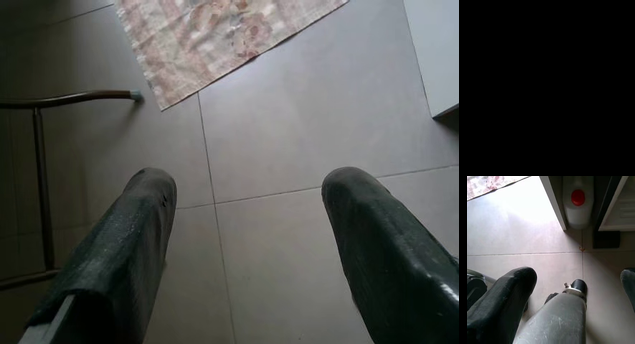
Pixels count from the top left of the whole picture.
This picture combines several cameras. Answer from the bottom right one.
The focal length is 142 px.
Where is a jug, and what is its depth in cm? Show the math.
Pixel: (578, 202)
Endpoints: (563, 202), (593, 202)
Apparent size = 593 - 563 = 30 px
Actual size ~ 9.1 cm
Distance from the camera = focal length * actual size / apparent size = 142 * 9.1 / 30 = 43.1 cm
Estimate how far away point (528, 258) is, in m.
0.664
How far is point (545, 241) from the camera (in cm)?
66.1
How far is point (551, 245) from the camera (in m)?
0.656
